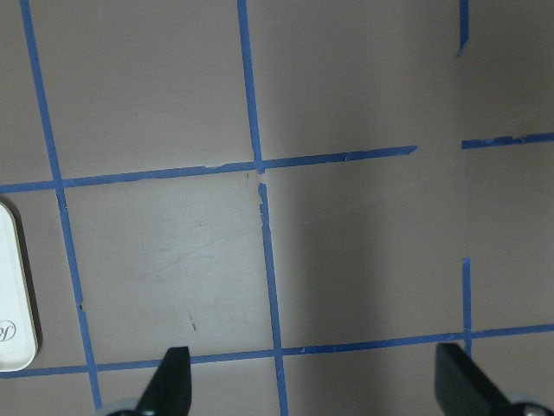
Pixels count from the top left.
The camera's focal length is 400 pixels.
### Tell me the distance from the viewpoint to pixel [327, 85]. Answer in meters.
approx. 0.459 meters

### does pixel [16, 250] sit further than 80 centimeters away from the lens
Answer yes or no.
no

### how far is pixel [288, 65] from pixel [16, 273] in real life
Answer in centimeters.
approx. 41.5 centimeters

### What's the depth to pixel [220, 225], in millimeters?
approx. 487 millimeters

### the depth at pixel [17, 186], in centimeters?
approx. 47.9 centimeters

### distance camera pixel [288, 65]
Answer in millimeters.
approx. 455 millimeters

